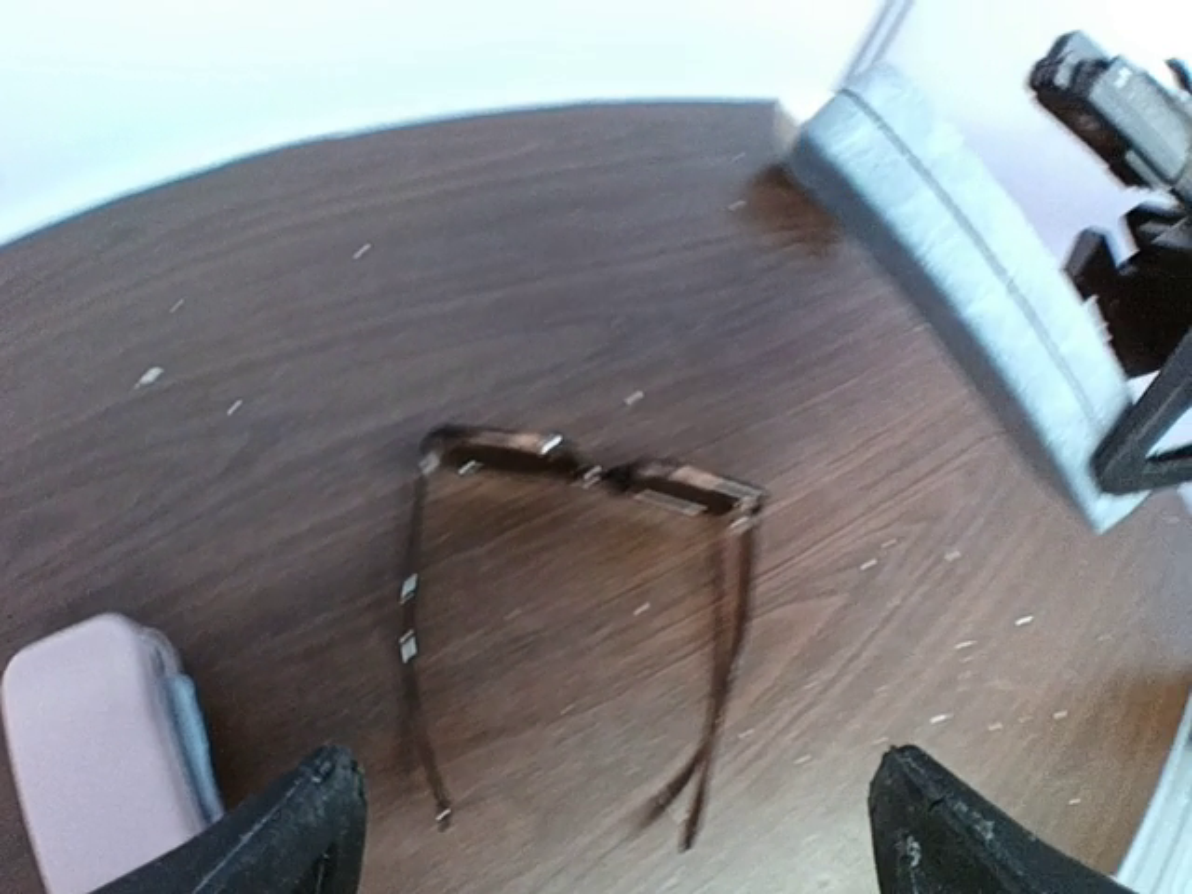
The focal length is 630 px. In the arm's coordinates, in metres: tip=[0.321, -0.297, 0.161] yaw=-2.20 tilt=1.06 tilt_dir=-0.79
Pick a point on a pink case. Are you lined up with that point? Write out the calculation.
Pink case: at (99, 744)
Spot straight below the gripper: (515, 820)
Error right in the image ≈ -0.148 m
Error up in the image ≈ -0.002 m
Image right, in the arm's axes = (cos(yaw), sin(yaw)) = (cos(-2.20), sin(-2.20)) = (-0.589, -0.808)
Image up, in the arm's axes = (-sin(yaw), cos(yaw)) = (0.808, -0.589)
Move = error right * image right + error up * image up = -0.148 * (-0.589, -0.808) + (-0.002) * (0.808, -0.589) = (0.086, 0.121) m
New position = tip + move = (0.321, -0.297) + (0.086, 0.121) = (0.407, -0.176) m
Length of the move = sqrt(0.086^2 + 0.121^2) = 0.148 m
Lined up (within 0.02 m)? 0.148 >= 0.02, so no
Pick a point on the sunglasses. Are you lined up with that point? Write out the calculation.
Sunglasses: at (593, 481)
Spot straight below the gripper: (515, 820)
Error right in the image ≈ 0.024 m
Error up in the image ≈ 0.147 m
Image right, in the arm's axes = (cos(yaw), sin(yaw)) = (cos(-2.20), sin(-2.20)) = (-0.589, -0.808)
Image up, in the arm's axes = (-sin(yaw), cos(yaw)) = (0.808, -0.589)
Move = error right * image right + error up * image up = 0.024 * (-0.589, -0.808) + 0.147 * (0.808, -0.589) = (0.105, -0.106) m
New position = tip + move = (0.321, -0.297) + (0.105, -0.106) = (0.426, -0.403) m
Length of the move = sqrt(0.105^2 + (-0.106)^2) = 0.149 m
Lined up (within 0.02 m)? 0.149 >= 0.02, so no
